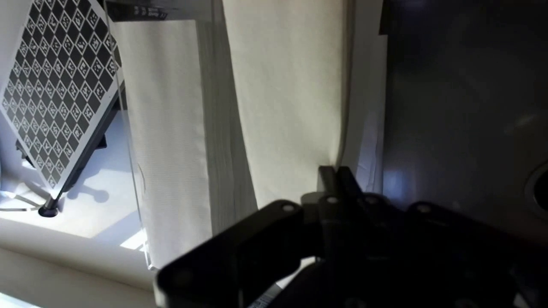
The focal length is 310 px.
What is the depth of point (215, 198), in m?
0.27
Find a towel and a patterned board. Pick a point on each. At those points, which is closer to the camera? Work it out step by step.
Towel: at (287, 85), depth ≈ 16.3 cm
Patterned board: at (59, 85), depth ≈ 42.5 cm
Compare the depths: 16.3 < 42.5
Closer: towel
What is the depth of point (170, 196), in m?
0.28
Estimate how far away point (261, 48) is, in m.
0.16
